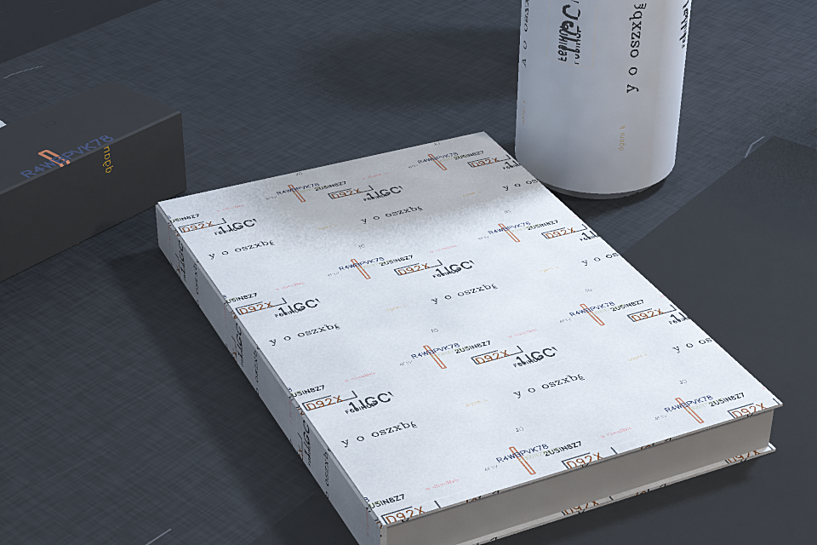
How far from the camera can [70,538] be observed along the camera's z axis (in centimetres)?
51.7

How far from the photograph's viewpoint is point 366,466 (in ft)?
1.69

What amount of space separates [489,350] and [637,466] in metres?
0.07

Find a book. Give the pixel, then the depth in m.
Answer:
(457,344), 0.570 m

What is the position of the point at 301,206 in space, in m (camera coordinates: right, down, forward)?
(-0.041, -0.025, 0.648)

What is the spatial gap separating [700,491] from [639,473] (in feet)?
0.07

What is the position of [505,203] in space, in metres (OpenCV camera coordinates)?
(0.037, -0.026, 0.650)

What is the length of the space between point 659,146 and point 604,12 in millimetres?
68

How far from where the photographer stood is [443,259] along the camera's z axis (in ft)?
2.02

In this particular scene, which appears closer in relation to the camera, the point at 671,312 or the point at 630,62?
the point at 671,312

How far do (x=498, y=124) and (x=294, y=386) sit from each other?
0.24 m

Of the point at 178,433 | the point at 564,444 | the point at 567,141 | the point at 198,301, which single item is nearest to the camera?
the point at 564,444

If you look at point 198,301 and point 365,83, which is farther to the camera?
point 365,83

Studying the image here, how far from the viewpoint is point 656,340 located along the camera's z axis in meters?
0.57

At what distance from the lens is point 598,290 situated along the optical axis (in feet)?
1.97

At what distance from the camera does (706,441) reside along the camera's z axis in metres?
0.54

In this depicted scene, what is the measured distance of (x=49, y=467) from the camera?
1.790 feet

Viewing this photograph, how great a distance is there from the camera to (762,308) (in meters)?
0.62
